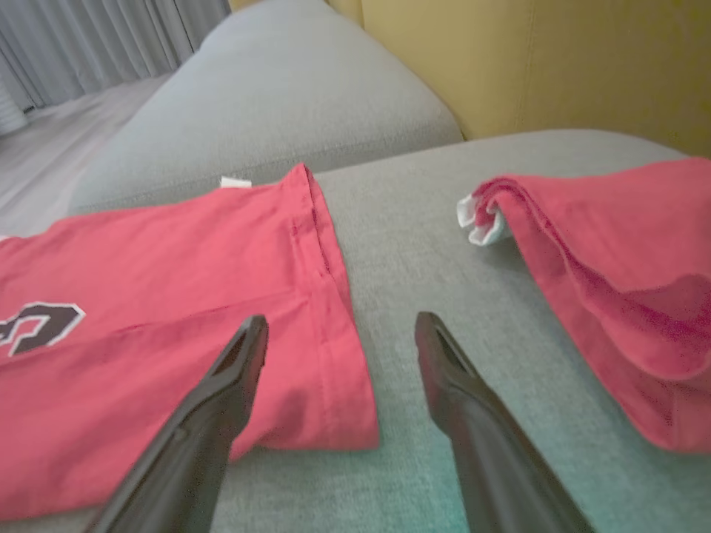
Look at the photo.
1. what depth is the point at (578, 485) at
(Unit: inches)
4.3 in
2. How far off is the point at (432, 197) from whoever took this picture? (Unit: inches)
9.8 in
3. Depth estimate for the point at (155, 101), please. (Unit: inches)
27.1 in
4. Does the point at (63, 117) fall at a range of less than 220 in from the camera? Write 1 for yes and 0 for no.
1
